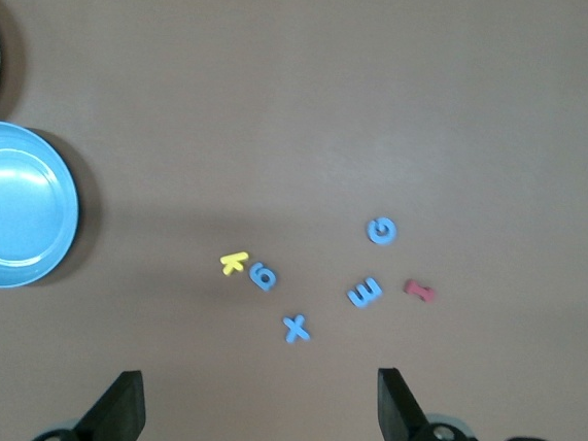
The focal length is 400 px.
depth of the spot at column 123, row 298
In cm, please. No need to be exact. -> Roughly 49 cm.
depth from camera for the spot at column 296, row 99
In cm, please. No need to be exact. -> 47 cm from the camera.
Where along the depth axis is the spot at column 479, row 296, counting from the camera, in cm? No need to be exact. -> I'd say 48 cm.
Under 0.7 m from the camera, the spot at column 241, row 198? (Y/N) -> Y
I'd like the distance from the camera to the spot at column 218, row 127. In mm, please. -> The camera is 477 mm from the spot at column 218, row 127.
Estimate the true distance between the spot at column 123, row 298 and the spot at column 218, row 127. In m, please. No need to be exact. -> Somewhere around 0.24 m.
